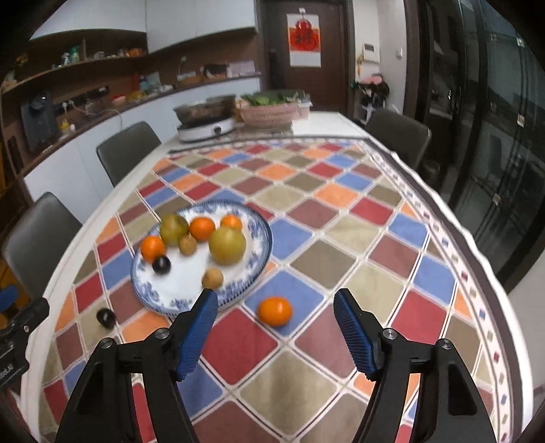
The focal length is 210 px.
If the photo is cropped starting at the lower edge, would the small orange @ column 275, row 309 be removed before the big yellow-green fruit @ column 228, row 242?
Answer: Yes
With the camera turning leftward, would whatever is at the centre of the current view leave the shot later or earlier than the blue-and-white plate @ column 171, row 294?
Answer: Earlier
